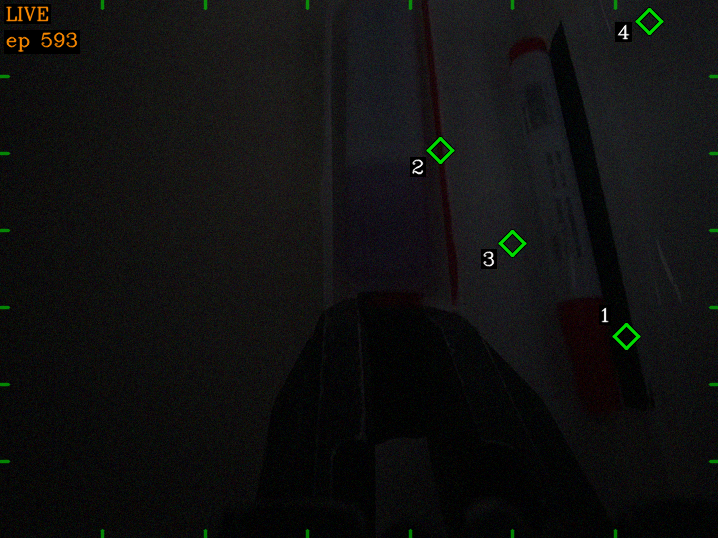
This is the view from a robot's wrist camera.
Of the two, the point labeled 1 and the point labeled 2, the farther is the point labeled 2.
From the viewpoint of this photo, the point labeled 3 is 14.6 centimeters away.
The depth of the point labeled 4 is 15.0 centimeters.
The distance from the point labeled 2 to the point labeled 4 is 8.3 centimeters.
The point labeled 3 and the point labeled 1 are 4.3 centimeters apart.
